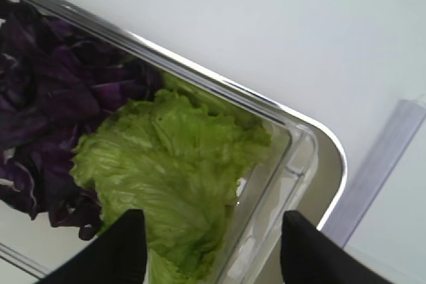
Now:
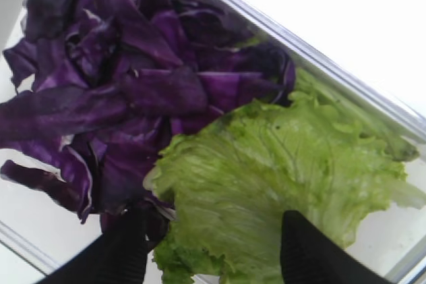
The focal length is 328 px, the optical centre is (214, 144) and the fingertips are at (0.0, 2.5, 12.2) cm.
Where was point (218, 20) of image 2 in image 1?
[95, 47]
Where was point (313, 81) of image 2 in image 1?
[176, 80]
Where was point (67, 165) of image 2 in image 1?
[18, 177]
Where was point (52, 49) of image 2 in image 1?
out of view
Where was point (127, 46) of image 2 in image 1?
[39, 76]
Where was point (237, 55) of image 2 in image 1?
[121, 70]
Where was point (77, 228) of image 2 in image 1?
[35, 226]
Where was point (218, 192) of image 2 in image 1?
[124, 175]
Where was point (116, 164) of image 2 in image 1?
[52, 169]
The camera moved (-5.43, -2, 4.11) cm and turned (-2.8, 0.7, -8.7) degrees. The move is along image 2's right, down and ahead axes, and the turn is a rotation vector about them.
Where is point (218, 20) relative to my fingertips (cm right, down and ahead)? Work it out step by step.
In image 1: (95, 47)
Lens distortion: small
Corrected for the turn = (95, 47) rotated by (2.8, -0.7, 8.7) degrees = (106, 11)
Shift in x = 106 - 218 = -112 px
Pixels from centre = 106 - 214 = -108 px
Depth = (focal length * move right - pixels from centre * move ahead) / shift = (328 * (-5.43) - (-108) * 4.11) / (-112) = (-1781.04 - (-443.88)) / (-112) = -1337.16 / (-112) = 11.9 cm
Right of the camera = (x - centre x) * depth / focal length = (218 - 214) * 11.9 / 328 = 0.1 cm
Down from the camera = (y - centre y) * depth / focal length = (20 - 144) * 11.9 / 328 = -4.5 cm
Offset = (right, down, depth) - fingertips = (0.1, -4.5, 11.9) - (0.0, 2.5, 12.2) = (0.1, -7.0, -0.3) cm
Is that point where the fingertips would close? no
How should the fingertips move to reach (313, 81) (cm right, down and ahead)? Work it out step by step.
In image 1: (176, 80)
Lens distortion: small
Corrected for the turn = (176, 80) rotated by (2.8, -0.7, 8.7) degrees = (183, 58)
Shift in x = 183 - 313 = -130 px
Pixels from centre = 183 - 214 = -31 px
Depth = (focal length * move right - pixels from centre * move ahead) / shift = (328 * (-5.43) - (-31) * 4.11) / (-130) = (-1781.04 - (-127.41)) / (-130) = -1653.63 / (-130) = 12.7 cm
Right of the camera = (x - centre x) * depth / focal length = (313 - 214) * 12.7 / 328 = 3.8 cm
Down from the camera = (y - centre y) * depth / focal length = (81 - 144) * 12.7 / 328 = -2.4 cm
Offset = (right, down, depth) - fingertips = (3.8, -2.4, 12.7) - (0.0, 2.5, 12.2) = (3.8, -4.9, 0.5) cm
Is that point where the fingertips would close? no
